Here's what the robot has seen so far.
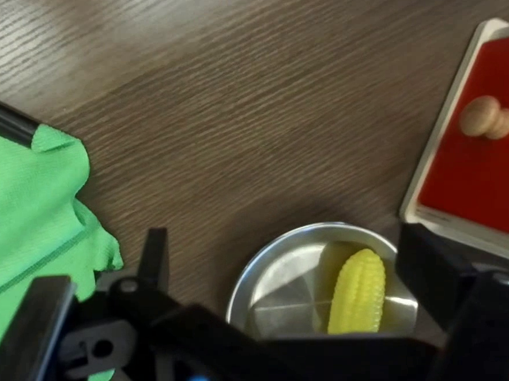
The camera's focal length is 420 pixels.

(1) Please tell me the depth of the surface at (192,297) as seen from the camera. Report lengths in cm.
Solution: 31.4 cm
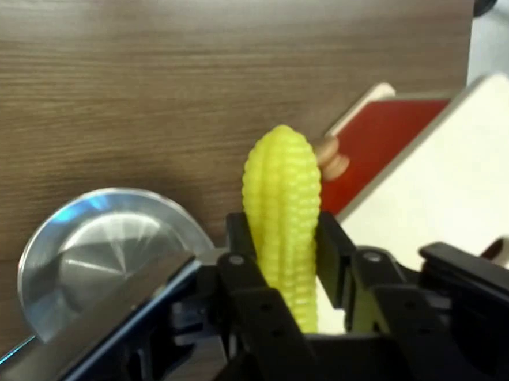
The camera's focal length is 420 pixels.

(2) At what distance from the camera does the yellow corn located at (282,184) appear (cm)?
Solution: 15.9 cm
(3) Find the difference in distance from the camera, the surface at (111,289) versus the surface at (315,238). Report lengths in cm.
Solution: 15.5 cm
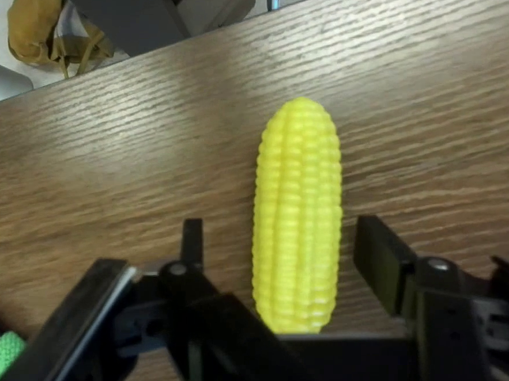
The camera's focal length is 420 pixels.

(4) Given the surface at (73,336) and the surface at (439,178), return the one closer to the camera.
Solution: The surface at (73,336)
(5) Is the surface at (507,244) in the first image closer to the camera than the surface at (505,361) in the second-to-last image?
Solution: Nope
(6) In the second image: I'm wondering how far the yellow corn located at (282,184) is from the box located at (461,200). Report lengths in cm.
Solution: 10.8 cm
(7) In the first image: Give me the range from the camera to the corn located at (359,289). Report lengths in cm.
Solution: 30.8 cm
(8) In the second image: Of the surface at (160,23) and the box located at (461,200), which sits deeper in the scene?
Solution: The surface at (160,23)
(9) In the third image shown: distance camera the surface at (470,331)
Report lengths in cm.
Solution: 8.9 cm
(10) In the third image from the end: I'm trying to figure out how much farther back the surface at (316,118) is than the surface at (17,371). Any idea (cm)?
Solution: 23.2 cm
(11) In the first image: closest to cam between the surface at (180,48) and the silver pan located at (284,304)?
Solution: The surface at (180,48)
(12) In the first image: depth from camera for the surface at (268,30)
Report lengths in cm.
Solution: 28.8 cm
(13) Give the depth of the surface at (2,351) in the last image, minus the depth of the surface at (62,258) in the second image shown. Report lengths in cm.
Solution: -10.6 cm
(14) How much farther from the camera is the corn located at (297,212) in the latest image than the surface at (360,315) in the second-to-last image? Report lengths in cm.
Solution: 5.4 cm
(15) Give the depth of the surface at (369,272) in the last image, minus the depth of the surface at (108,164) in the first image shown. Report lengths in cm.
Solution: -12.1 cm
